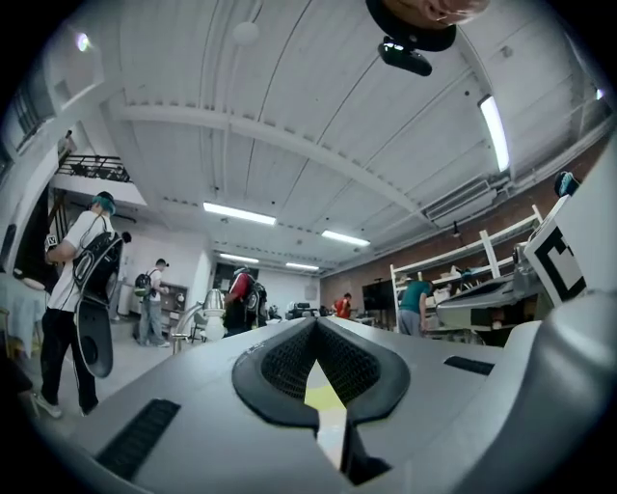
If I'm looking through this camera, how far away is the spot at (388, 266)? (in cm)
385.4cm.

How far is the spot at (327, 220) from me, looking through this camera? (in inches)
Depth: 120.5in.

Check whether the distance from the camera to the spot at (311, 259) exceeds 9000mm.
no

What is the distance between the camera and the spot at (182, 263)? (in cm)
It's 299.9cm away.

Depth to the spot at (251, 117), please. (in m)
Estimated at 1.199m.

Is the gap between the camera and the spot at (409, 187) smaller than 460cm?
yes

